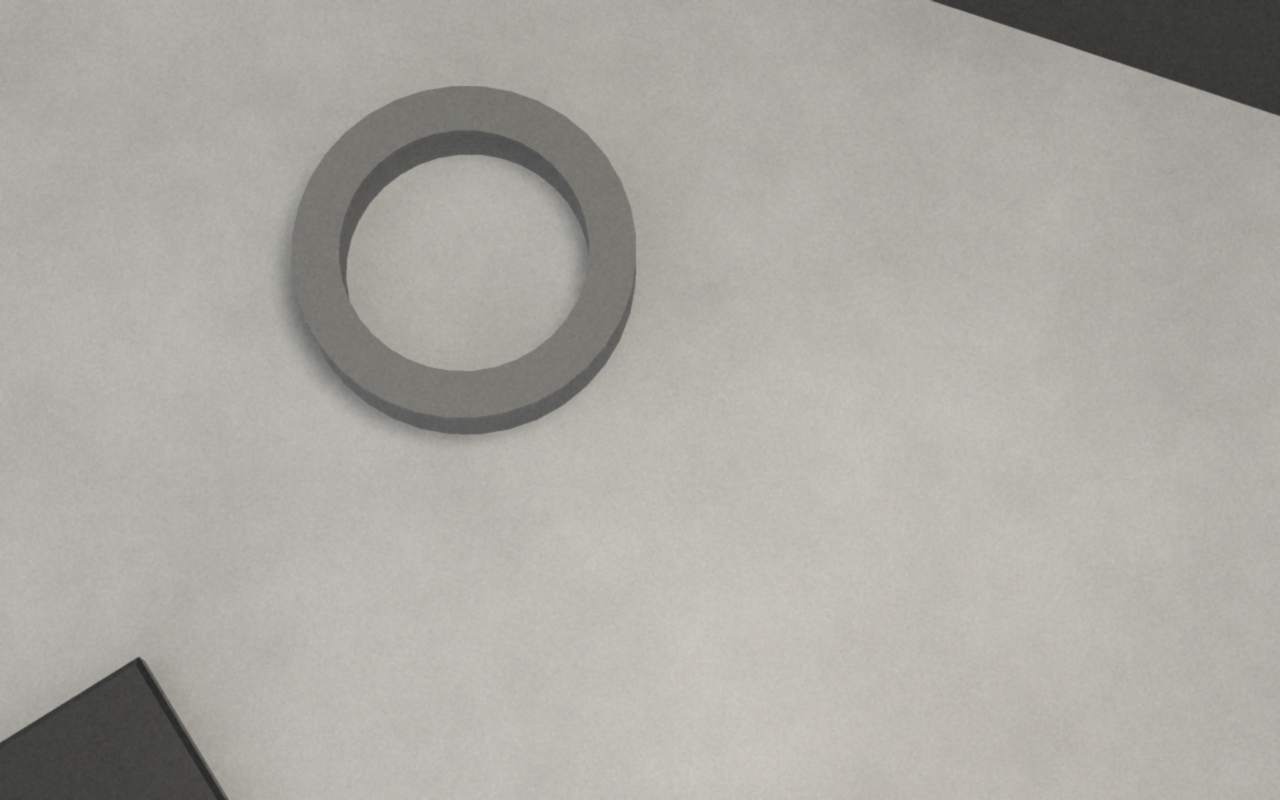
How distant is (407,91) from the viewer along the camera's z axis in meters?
0.87

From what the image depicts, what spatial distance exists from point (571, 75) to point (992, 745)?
24.7cm

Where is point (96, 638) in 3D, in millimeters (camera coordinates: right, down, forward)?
(-164, 72, 828)

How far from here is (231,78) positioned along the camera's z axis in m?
0.87

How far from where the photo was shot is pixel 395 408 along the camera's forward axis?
826mm

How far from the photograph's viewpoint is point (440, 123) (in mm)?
840

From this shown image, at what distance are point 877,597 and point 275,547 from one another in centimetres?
18.4

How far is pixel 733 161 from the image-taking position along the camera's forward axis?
864 mm

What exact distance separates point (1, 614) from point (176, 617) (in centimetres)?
5.3

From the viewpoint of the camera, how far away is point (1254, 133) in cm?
86.7

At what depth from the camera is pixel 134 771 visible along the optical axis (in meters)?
0.80

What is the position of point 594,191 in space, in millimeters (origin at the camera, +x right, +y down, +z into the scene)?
(-14, -64, 836)

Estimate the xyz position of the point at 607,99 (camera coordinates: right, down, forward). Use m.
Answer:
(-0.010, -0.095, 0.868)

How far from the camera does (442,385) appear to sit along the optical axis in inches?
32.36

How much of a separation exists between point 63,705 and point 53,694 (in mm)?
16

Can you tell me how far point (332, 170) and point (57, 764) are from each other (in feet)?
0.64

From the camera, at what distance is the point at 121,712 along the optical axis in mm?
808

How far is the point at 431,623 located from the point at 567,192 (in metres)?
0.14
